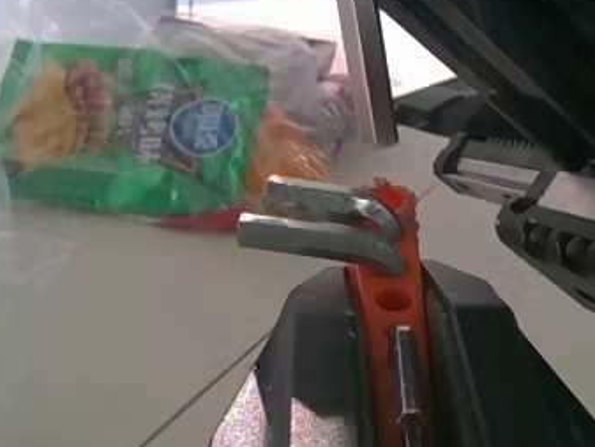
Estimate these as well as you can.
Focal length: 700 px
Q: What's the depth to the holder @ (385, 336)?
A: Approx. 0.081 m.
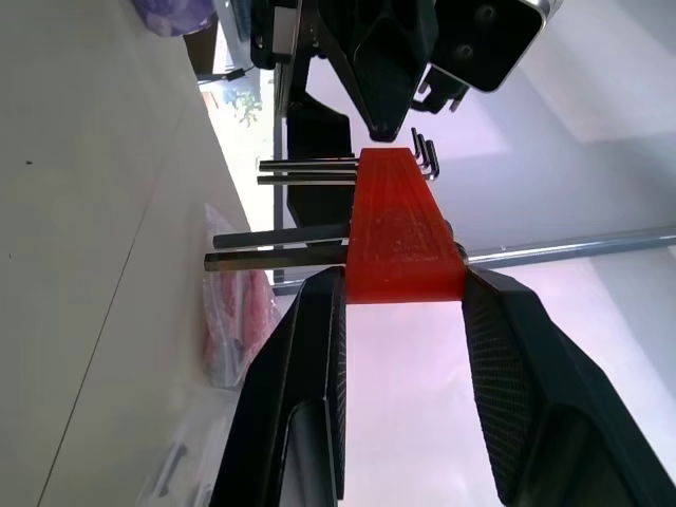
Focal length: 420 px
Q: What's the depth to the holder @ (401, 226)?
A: Approx. 0.111 m.
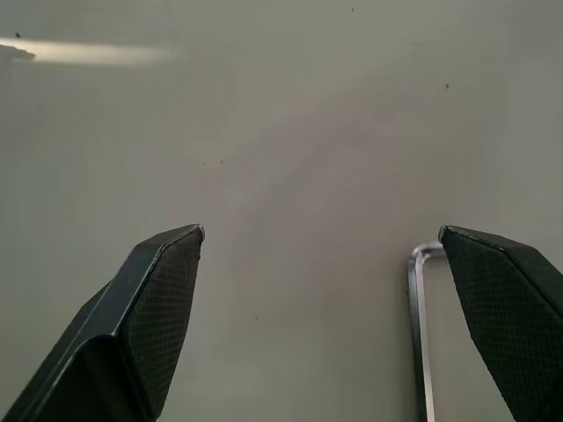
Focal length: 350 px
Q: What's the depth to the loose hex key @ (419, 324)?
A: Approx. 0.119 m.
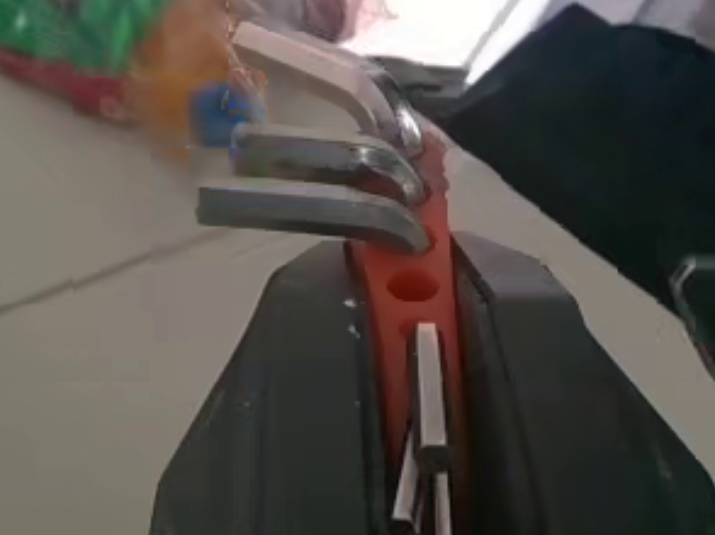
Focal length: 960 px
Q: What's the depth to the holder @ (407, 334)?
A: Approx. 0.080 m.
